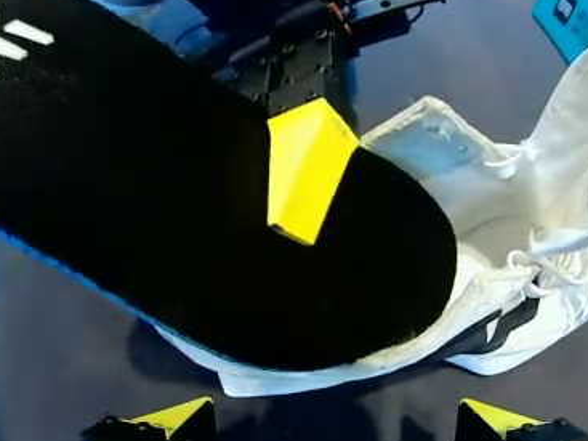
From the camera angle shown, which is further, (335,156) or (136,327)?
(136,327)

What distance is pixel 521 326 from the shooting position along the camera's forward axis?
133 millimetres

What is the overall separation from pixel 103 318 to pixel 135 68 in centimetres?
20.0

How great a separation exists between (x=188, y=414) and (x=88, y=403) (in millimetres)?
158

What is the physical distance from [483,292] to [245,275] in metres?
0.07

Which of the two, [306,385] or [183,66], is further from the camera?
[306,385]

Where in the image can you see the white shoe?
(531,249)

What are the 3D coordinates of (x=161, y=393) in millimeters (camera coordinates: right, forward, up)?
(-87, 179, -103)

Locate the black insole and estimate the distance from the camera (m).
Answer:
[124, 161], 0.064 m

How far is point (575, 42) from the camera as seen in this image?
30.3cm

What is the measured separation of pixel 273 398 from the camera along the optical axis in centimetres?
17.3

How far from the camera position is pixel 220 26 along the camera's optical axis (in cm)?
13.5

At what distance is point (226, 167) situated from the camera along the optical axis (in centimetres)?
8.4

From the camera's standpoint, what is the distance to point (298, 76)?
105 millimetres

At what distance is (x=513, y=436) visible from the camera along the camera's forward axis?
55 millimetres

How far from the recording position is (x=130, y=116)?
0.07m

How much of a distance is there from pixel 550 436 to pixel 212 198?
9.9 centimetres

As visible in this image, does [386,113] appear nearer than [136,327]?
No

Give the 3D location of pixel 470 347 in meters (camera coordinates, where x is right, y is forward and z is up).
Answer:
(0.082, 0.134, -0.057)
